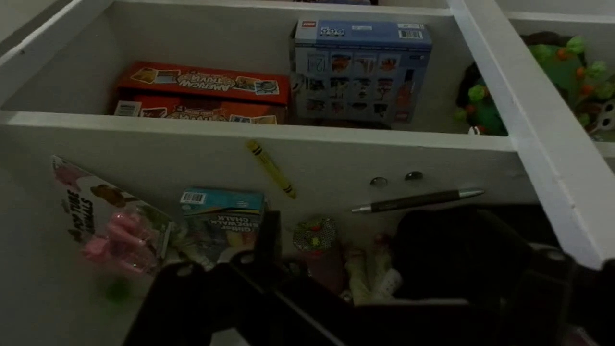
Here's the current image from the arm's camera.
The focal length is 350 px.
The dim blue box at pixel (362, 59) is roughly 0.189 metres across.
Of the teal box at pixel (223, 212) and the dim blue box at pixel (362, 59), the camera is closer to the teal box.
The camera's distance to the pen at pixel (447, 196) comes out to 0.360 metres.
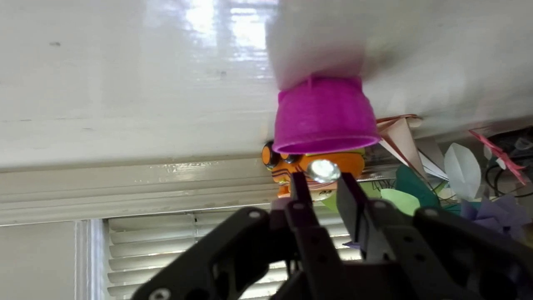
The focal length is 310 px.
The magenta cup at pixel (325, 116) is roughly 0.052 metres across.
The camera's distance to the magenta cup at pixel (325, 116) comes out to 0.147 metres.
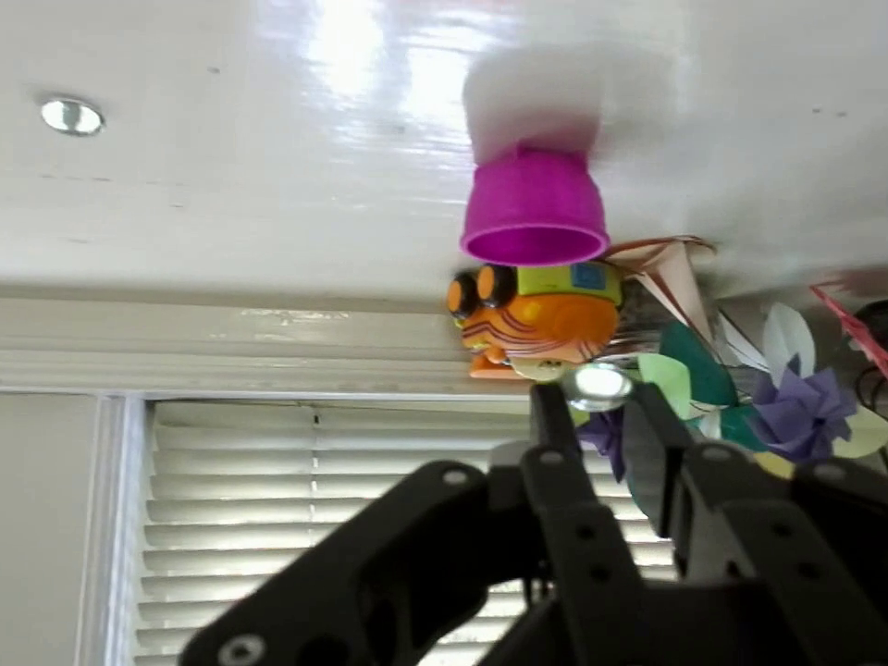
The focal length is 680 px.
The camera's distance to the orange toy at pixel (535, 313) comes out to 0.392 metres.
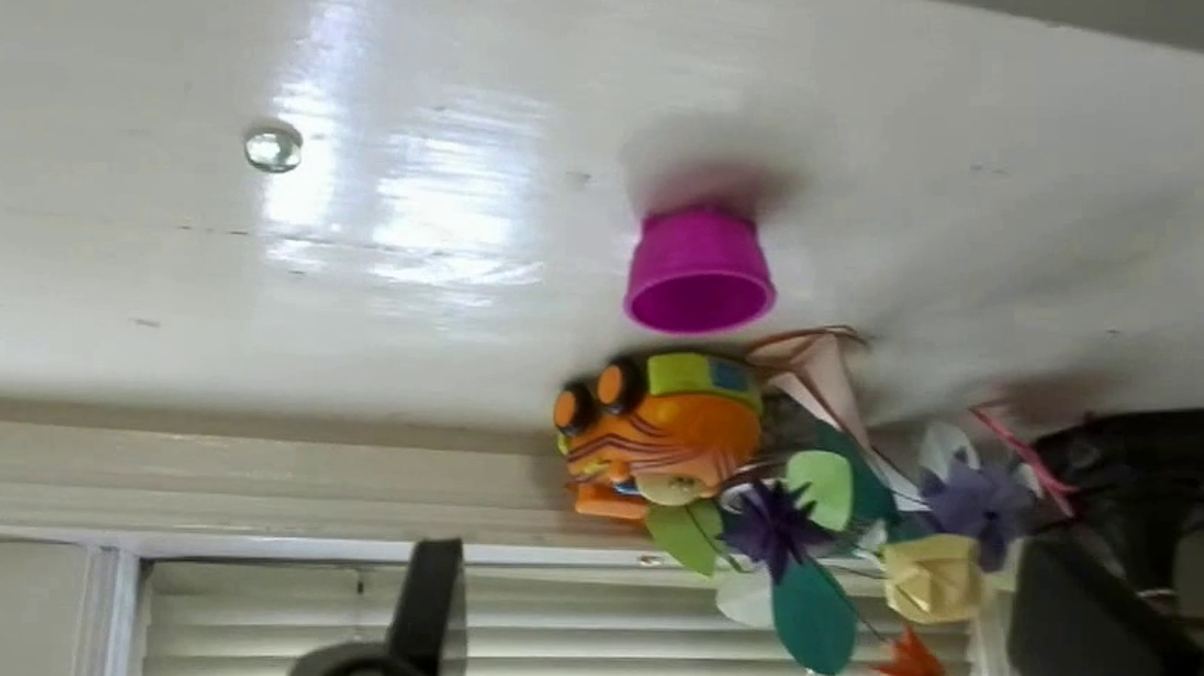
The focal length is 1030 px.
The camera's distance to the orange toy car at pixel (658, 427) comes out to 0.526 metres.
